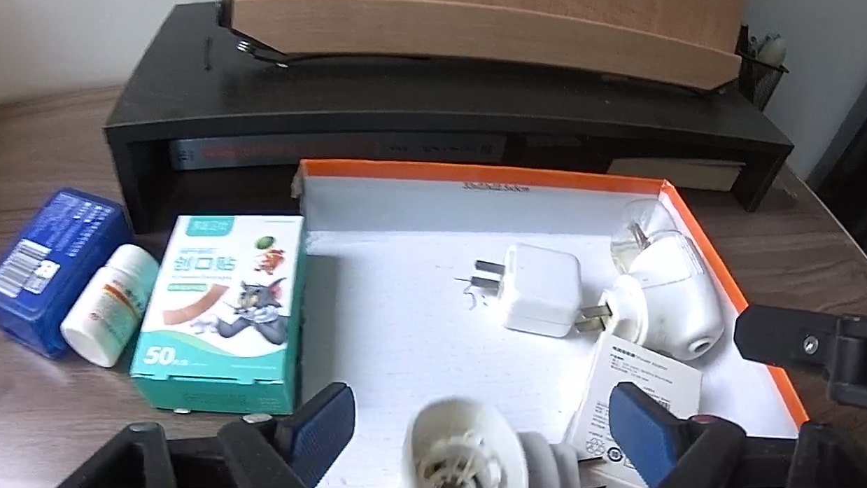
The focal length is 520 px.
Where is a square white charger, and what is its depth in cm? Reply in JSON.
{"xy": [539, 288], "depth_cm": 26.1}
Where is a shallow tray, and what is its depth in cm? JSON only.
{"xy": [392, 308], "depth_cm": 26.8}
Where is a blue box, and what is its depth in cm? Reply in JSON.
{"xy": [56, 267], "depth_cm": 19.7}
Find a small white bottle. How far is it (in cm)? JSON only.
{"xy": [110, 313], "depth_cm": 19.5}
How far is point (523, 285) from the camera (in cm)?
26.0
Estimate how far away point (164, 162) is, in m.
0.284
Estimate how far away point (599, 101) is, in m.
0.326
